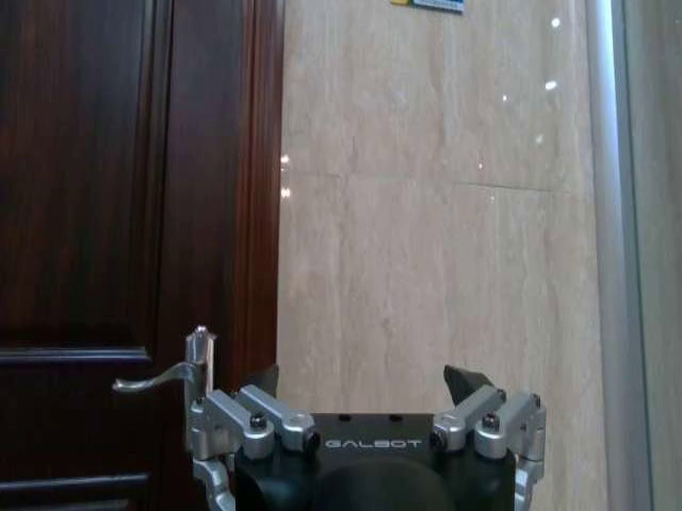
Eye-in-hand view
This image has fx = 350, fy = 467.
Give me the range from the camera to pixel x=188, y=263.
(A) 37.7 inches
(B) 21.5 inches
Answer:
B
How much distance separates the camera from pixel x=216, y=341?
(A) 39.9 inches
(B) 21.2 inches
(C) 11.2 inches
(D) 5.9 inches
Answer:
B
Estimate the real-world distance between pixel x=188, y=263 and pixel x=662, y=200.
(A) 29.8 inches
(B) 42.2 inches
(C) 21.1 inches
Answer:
A
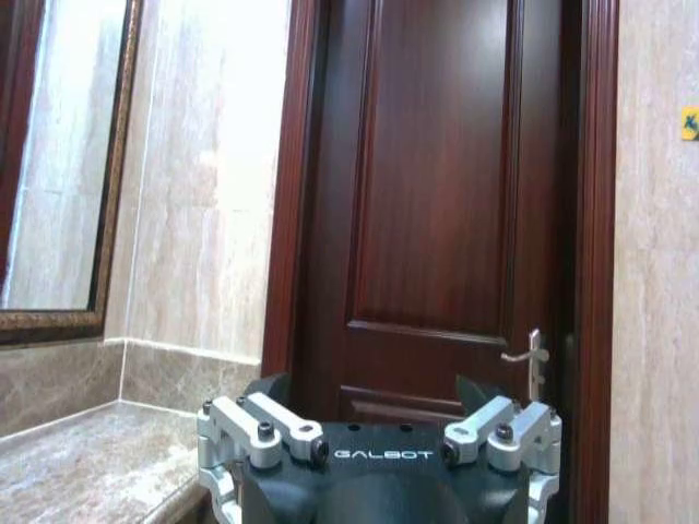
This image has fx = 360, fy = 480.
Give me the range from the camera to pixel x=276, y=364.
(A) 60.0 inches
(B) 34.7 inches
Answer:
B
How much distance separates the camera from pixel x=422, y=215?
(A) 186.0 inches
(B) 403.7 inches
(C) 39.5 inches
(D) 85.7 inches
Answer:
C
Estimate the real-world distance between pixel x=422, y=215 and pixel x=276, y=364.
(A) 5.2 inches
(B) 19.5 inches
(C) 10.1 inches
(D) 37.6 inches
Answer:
B
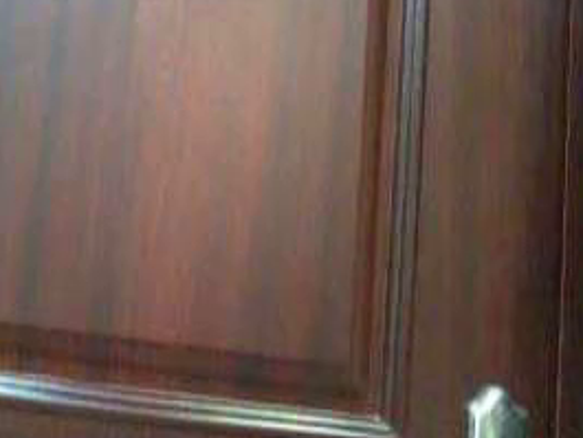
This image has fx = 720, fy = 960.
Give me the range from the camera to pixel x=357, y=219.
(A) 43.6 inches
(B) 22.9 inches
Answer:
B
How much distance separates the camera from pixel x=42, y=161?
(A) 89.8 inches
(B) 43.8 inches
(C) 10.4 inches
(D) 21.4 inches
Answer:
D
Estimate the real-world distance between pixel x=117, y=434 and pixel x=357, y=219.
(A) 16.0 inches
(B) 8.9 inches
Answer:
B
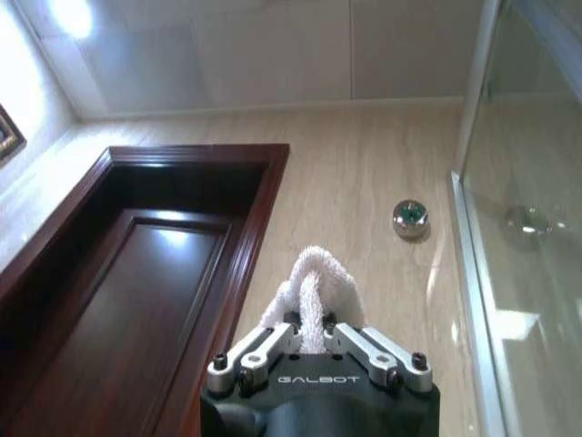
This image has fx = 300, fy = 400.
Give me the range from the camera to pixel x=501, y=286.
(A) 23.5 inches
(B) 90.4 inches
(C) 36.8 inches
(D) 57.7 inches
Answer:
A
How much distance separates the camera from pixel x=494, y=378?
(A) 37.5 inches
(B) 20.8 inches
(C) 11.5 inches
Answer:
B
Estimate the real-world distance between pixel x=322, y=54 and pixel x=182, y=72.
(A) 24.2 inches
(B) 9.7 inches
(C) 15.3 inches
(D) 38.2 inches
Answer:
A
